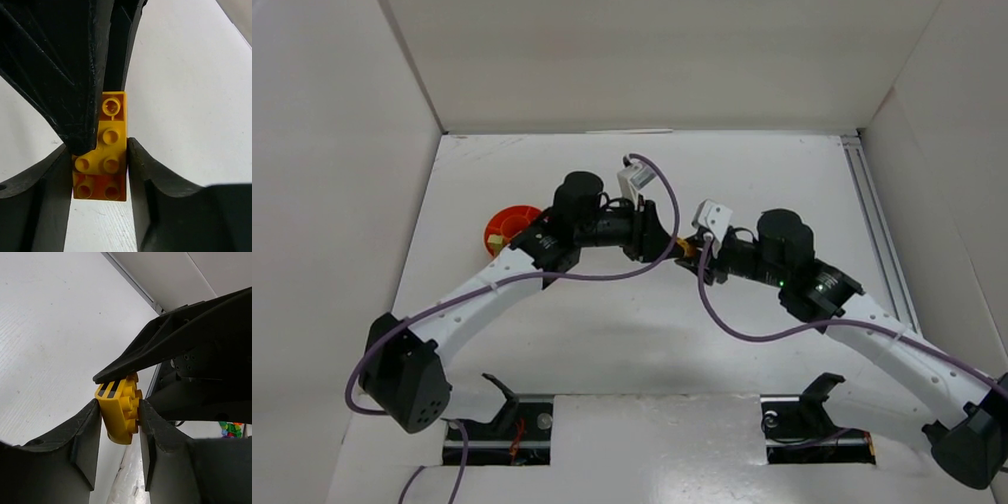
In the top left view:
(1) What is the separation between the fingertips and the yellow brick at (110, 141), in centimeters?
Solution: 2.4
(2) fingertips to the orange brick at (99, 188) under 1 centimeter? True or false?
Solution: false
